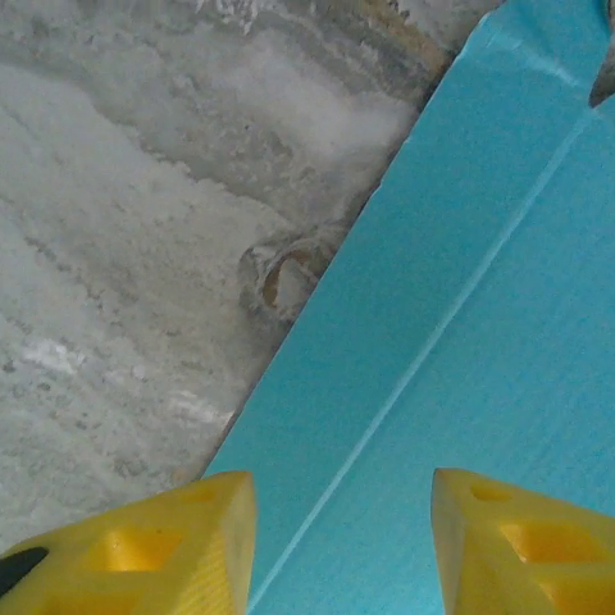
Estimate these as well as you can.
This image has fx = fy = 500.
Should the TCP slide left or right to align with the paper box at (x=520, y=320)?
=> right
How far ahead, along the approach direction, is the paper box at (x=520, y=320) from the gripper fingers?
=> approximately 4.1 cm
